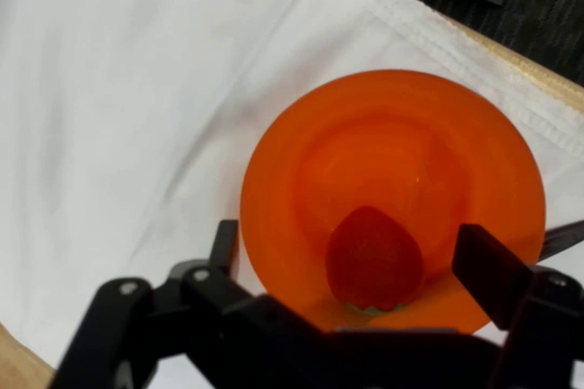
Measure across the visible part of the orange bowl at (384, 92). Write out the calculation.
True size ≈ 12.3 cm
Edge pixels: (241, 197), (544, 204)
Apparent size = √((544 - 241)² + (204 - 197)²) = 303 px
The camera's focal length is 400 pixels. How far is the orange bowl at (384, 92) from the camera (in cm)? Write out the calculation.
Distance = focal length × true size / apparent size = 400 × 12.3 / 303 = 16.2 cm
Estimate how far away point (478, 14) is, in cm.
106.2
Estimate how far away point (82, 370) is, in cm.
7.8
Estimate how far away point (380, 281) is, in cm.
18.2
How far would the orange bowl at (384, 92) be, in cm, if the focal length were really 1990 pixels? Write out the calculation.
Distance = focal length × true size / apparent size = 1990 × 12.3 / 303 = 80.8 cm
